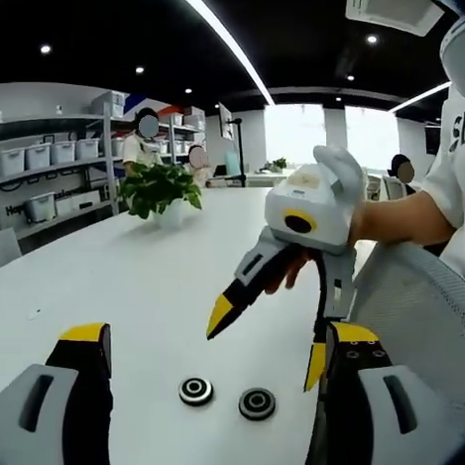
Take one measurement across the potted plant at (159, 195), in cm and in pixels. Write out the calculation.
True size ≈ 25.3 cm
Opposite edges: (159, 224), (161, 164)
Size in the image = √((161 - 159)² + (224 - 164)²) = 60 px
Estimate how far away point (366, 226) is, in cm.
22.9
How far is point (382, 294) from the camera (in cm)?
21.5
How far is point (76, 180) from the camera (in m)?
2.240
